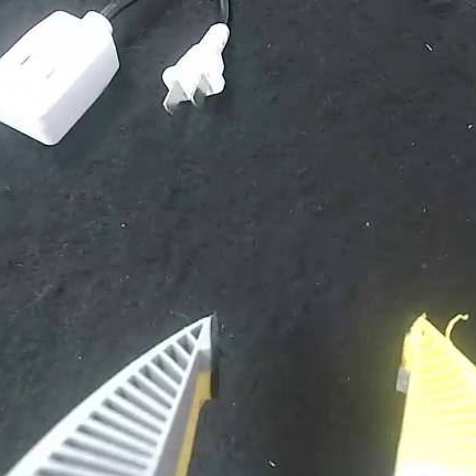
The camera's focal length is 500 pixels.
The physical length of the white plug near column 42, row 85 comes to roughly 5.6 centimeters.
